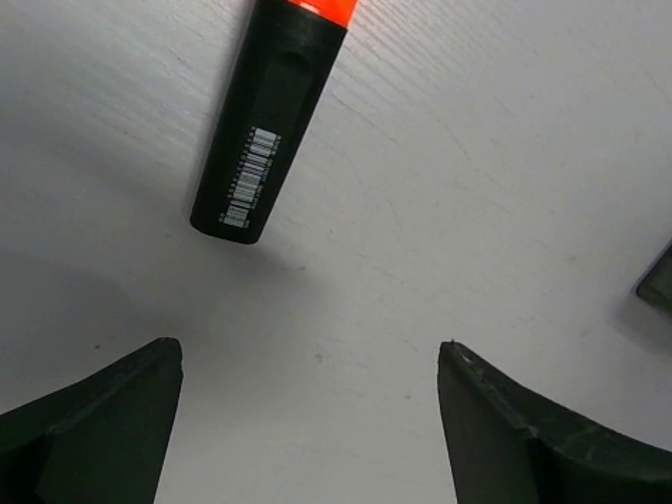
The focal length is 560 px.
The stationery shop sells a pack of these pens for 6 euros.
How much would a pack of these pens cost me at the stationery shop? A pack costs 6 euros.
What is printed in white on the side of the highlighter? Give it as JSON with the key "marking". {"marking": "barcode"}
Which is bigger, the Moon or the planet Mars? Mars is bigger
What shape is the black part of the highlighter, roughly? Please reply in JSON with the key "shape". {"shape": "long rectangle"}
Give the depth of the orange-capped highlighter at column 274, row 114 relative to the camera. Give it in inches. ~6.6 inches
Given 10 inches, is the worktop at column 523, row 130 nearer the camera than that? yes
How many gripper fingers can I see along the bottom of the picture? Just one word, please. Two
